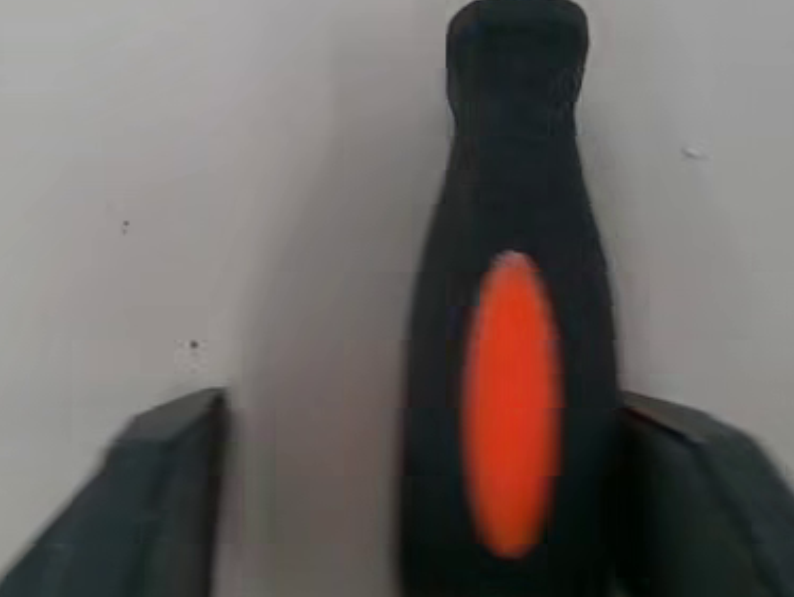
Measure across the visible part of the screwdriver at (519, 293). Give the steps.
Real span ≈ 2.2 cm
Edge pixels: (414, 290), (610, 296)
Apparent span = √((610 - 414)² + (296 - 290)²) = 196 px
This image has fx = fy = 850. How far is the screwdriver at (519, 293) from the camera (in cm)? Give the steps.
Distance = focal length · real span / apparent span = 850 · 2.2 / 196 = 9.5 cm
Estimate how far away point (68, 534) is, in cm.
7.1
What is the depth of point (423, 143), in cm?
10.6
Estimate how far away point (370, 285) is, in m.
0.101
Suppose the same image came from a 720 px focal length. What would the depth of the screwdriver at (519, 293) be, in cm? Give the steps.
Distance = focal length · real span / apparent span = 720 · 2.2 / 196 = 8.1 cm
